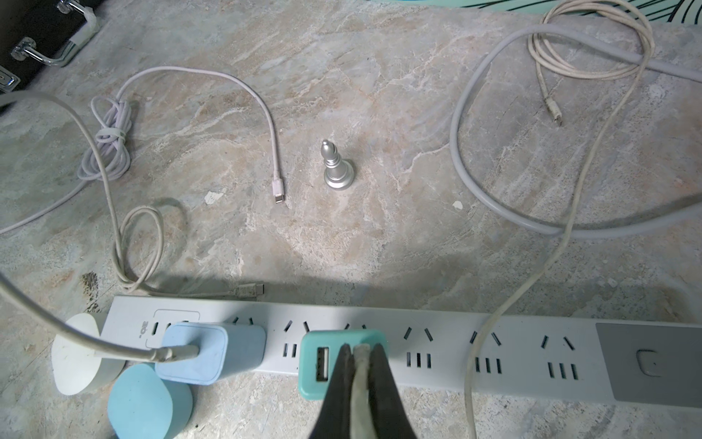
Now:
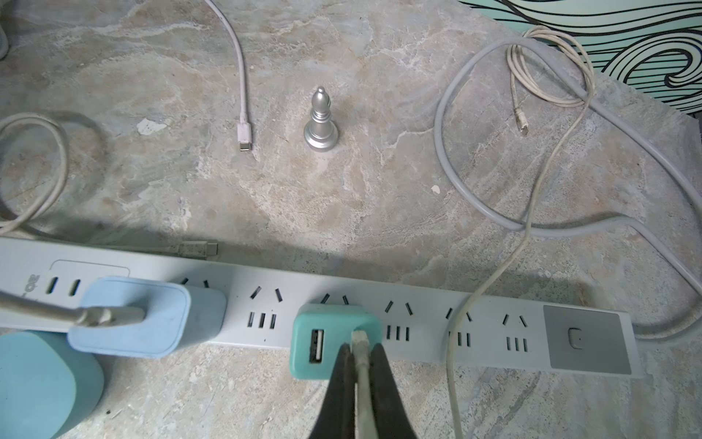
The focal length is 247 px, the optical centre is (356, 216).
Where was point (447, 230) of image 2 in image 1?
[475, 246]
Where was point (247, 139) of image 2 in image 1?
[280, 192]
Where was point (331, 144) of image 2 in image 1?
[348, 181]
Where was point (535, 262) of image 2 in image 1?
[593, 270]
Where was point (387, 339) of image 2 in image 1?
[408, 366]
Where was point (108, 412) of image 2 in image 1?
[196, 426]
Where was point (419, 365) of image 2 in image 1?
[454, 393]
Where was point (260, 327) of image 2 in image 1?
[293, 356]
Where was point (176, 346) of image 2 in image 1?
[219, 375]
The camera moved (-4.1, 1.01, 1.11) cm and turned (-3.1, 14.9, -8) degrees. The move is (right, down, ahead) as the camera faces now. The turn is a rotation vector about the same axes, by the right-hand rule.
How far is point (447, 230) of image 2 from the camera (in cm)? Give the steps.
Same point in image 1: (475, 246)
Lens distortion: small
With the camera's turn undone = (475, 246) rotated by (3.1, -14.9, 8) degrees = (399, 241)
Parallax in x = 399 - 447 = -48 px
Pixels from centre = 399 - 356 = 43 px
Depth = (focal length · move right - pixels from centre · move ahead) / parallax = (247 · (-4.1) - 43 · 1.11) / (-48) = (-1012.7 - 47.73) / (-48) = -1060.43 / (-48) = 22.1 cm
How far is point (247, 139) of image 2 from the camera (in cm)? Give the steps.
Same point in image 1: (280, 192)
Lens distortion: small
With the camera's turn undone = (280, 192) rotated by (3.1, -14.9, 8) degrees = (207, 158)
Parallax in x = 207 - 247 = -40 px
Pixels from centre = 207 - 356 = -149 px
Depth = (focal length · move right - pixels from centre · move ahead) / parallax = (247 · (-4.1) - (-149) · 1.11) / (-40) = (-1012.7 - (-165.39)) / (-40) = -847.31 / (-40) = 21.2 cm
